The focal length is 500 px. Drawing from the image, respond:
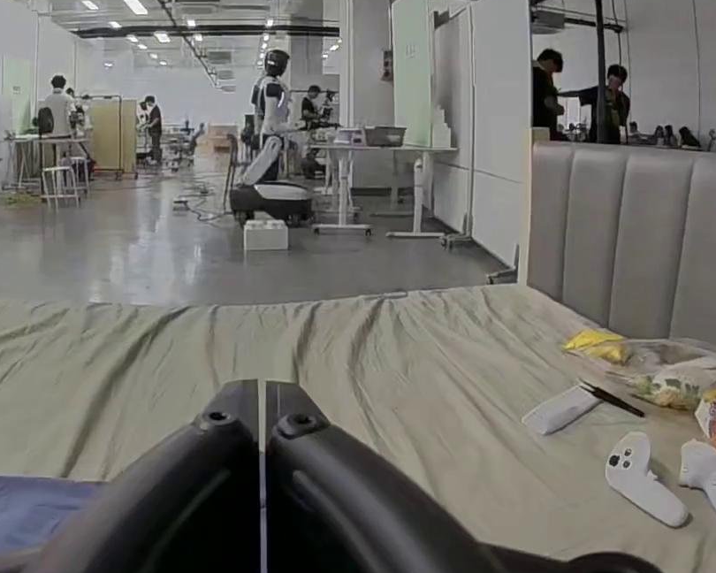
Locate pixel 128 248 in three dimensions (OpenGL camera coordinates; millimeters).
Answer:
(-1732, 242, -3542)

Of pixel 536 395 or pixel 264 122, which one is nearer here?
pixel 536 395

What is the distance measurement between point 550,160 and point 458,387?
59.8cm

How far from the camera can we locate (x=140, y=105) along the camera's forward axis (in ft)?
20.714

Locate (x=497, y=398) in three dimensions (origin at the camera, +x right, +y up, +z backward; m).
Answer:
(0.207, -0.169, -0.732)

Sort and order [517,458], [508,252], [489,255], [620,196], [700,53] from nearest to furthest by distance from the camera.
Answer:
1. [517,458]
2. [620,196]
3. [508,252]
4. [489,255]
5. [700,53]

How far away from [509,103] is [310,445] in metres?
3.101

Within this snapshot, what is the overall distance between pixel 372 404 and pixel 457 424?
0.124 meters

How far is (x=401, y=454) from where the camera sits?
0.603m

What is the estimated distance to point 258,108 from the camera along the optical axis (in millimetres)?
4178

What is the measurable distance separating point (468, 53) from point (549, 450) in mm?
3429

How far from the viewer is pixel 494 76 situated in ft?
9.858

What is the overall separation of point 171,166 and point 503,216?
5.121 meters

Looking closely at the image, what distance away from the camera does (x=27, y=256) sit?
313.2cm

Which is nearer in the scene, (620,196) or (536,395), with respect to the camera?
(536,395)

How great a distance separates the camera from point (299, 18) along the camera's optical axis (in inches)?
257.69

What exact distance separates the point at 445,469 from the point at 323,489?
54.1 centimetres

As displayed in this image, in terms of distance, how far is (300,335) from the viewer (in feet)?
3.036

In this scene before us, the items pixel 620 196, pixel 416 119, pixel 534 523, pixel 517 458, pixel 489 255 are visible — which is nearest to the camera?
pixel 534 523

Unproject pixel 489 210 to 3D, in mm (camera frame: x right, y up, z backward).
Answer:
(893, 479, -3324)

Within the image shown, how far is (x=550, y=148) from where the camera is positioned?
3.524 ft

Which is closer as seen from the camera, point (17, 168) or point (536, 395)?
point (536, 395)

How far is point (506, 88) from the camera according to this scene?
2839 mm
